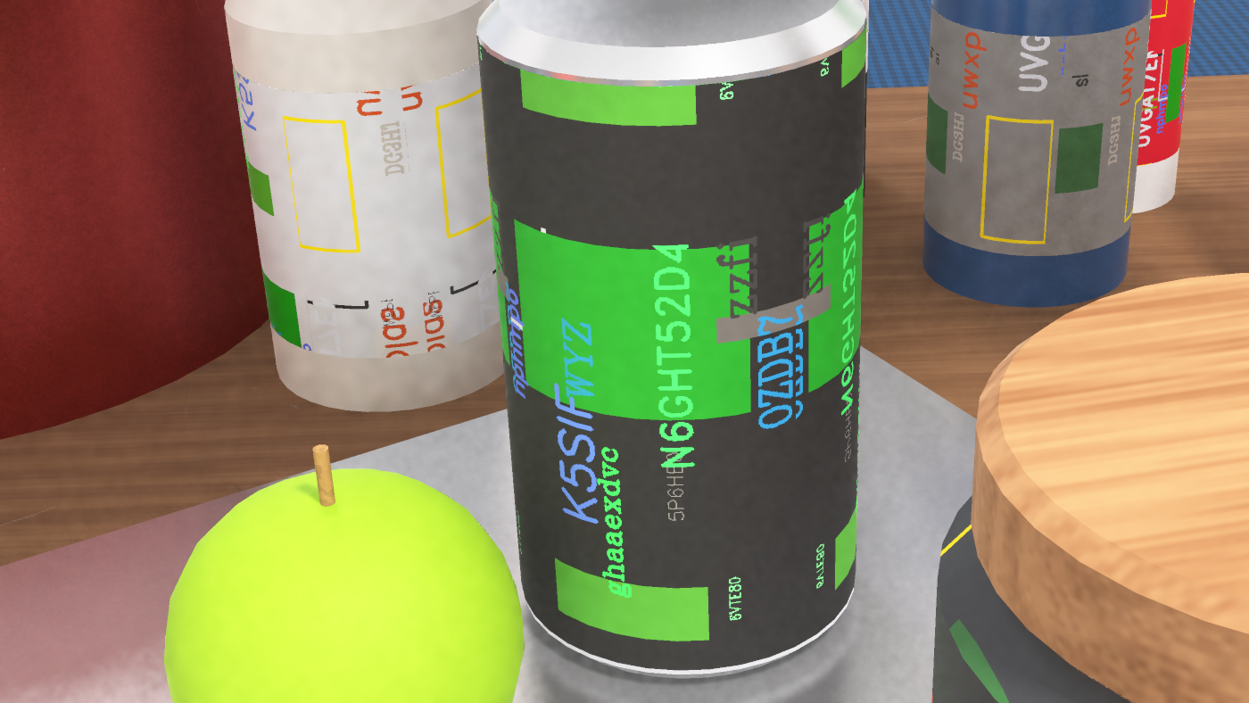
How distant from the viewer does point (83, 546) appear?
39.2 centimetres

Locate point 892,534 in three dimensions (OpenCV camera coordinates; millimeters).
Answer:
(56, 38, 384)

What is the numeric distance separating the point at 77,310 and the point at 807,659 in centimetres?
20.7

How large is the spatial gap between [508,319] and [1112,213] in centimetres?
22.0

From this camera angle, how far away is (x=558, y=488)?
0.33 m

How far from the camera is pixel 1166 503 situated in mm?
163

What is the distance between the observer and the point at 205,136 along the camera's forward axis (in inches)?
18.23

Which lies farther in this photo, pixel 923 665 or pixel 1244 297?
pixel 923 665

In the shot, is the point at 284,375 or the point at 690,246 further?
the point at 284,375

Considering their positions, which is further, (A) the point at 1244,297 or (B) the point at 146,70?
(B) the point at 146,70

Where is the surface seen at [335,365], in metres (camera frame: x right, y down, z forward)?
(-0.071, 0.003, 0.453)

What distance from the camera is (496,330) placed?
464 millimetres

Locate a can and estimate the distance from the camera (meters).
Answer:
(680,318), 0.305 meters

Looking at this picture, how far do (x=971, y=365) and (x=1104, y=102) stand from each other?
7.5 cm

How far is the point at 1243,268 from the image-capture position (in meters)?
0.51

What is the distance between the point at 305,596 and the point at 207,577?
20mm

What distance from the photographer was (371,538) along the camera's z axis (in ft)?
0.96

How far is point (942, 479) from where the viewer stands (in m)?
0.40
